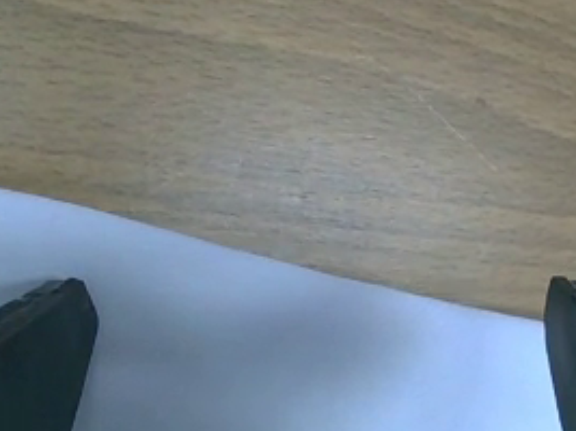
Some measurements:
The camera is separated from the point at (454, 177) by 19 centimetres.
Relative to the camera, the point at (113, 279) sits at a depth of 16 centimetres.
The segment joining the point at (473, 345) and the point at (113, 279) has a length of 8 centimetres.
Along the camera's viewing axis, the point at (9, 48) is 15 centimetres out.
